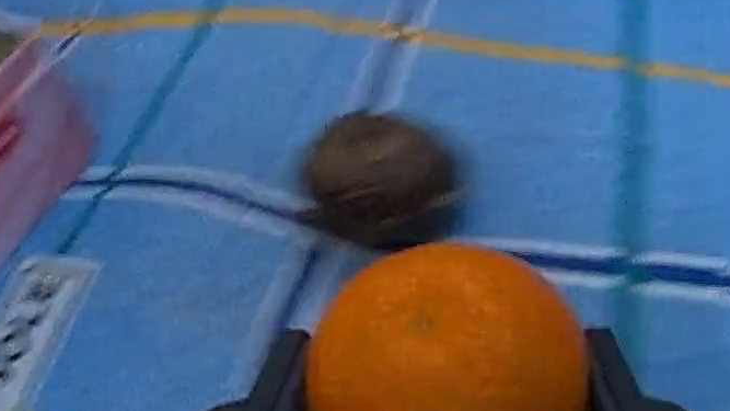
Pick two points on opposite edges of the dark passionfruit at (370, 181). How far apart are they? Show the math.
Actual span ≈ 4.0 cm
Edge pixels: (298, 181), (463, 181)
Span in pixels = 463 - 298 = 165 px
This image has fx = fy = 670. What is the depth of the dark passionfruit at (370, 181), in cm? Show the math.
Depth = focal length · actual span / span in pixels = 670 · 4.0 / 165 = 16.2 cm
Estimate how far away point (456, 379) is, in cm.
9.2
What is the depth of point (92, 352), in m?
0.148
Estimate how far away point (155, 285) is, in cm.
16.1
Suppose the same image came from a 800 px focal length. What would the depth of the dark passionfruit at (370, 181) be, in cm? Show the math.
Depth = focal length · actual span / span in pixels = 800 · 4.0 / 165 = 19.4 cm
